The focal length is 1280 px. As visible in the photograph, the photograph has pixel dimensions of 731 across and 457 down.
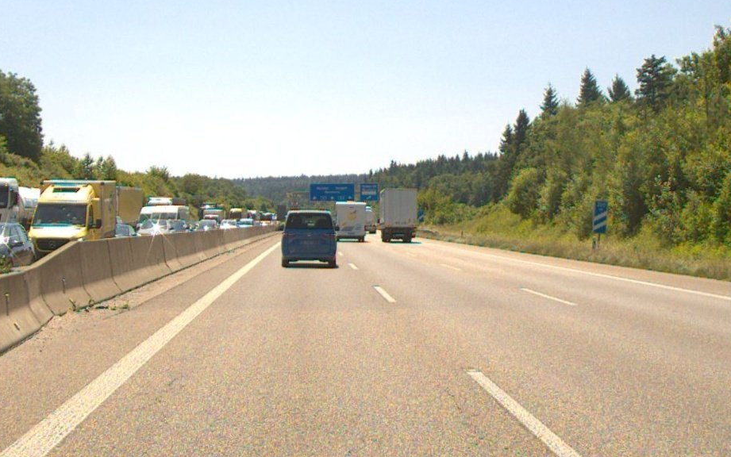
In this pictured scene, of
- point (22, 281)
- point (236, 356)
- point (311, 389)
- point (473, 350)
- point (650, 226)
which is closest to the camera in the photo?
point (311, 389)

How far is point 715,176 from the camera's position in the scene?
5430 cm

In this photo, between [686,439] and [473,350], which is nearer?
[686,439]

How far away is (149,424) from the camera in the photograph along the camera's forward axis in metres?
9.58

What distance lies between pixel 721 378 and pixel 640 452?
174 inches

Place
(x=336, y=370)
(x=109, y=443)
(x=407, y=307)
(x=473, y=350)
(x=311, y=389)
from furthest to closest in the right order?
(x=407, y=307)
(x=473, y=350)
(x=336, y=370)
(x=311, y=389)
(x=109, y=443)

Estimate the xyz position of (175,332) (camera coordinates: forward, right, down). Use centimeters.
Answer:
(1723, -257, 134)

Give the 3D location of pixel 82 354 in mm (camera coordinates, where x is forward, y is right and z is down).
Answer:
(14390, -3195, 1354)

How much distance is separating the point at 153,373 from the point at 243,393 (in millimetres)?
1792

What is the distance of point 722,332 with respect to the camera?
59.0ft

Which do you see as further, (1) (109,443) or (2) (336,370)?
(2) (336,370)

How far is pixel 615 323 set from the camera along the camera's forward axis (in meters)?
19.2

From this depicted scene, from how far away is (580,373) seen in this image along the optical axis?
13144mm

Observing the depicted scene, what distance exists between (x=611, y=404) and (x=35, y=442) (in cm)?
485

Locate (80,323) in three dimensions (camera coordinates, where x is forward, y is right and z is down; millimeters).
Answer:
(18656, -4171, 1326)

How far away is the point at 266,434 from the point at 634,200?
190ft

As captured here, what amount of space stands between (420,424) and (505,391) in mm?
2055

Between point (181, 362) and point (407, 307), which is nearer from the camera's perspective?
point (181, 362)

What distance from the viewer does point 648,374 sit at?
13.0 metres

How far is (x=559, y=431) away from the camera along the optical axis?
30.8 feet

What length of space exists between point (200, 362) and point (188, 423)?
13.5 ft

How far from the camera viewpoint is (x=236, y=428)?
9.45 meters

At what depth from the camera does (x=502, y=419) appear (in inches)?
392
